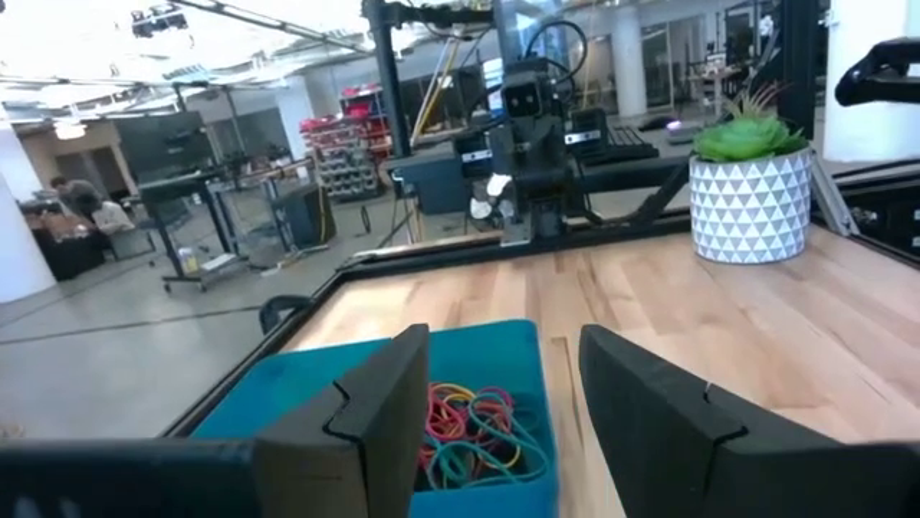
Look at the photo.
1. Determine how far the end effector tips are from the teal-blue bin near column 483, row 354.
12.0 inches.
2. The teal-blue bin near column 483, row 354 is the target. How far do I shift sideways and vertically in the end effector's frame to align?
0.2 inches to the right and 6.3 inches down.
